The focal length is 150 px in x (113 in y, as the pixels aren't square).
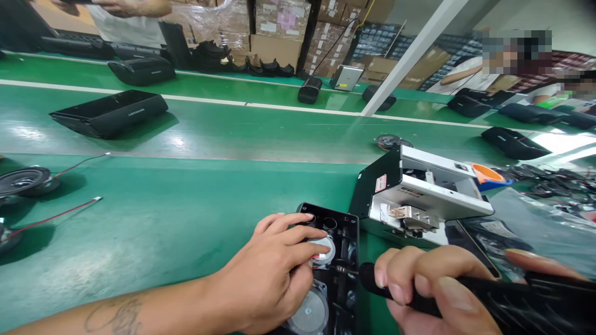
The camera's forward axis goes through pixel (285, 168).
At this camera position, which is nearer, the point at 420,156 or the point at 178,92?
the point at 420,156

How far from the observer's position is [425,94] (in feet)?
5.156

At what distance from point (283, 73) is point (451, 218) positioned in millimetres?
1204

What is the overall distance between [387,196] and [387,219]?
5.4 centimetres

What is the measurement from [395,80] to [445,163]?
1.747 feet

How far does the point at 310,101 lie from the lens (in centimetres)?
70.6

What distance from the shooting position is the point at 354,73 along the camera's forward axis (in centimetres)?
85.2

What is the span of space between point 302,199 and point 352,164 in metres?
0.214

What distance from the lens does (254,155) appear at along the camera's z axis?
398mm

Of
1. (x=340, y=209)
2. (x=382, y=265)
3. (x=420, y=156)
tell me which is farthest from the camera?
(x=340, y=209)

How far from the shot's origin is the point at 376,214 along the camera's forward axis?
0.773ft

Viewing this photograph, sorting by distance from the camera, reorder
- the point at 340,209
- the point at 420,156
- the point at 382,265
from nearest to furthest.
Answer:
1. the point at 382,265
2. the point at 420,156
3. the point at 340,209

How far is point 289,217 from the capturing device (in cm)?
20.3

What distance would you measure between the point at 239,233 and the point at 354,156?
41.0cm

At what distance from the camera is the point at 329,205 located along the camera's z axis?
318 mm

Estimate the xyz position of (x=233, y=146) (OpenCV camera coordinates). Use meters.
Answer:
(-0.148, -0.082, 0.416)

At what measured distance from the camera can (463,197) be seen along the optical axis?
0.660 feet

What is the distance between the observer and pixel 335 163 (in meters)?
0.419

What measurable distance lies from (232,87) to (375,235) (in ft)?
3.817

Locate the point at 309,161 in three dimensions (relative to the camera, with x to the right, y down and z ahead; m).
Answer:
(0.067, -0.024, 0.411)

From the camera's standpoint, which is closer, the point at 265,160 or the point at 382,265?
the point at 382,265

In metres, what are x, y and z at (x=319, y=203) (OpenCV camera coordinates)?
(0.074, 0.102, 0.320)
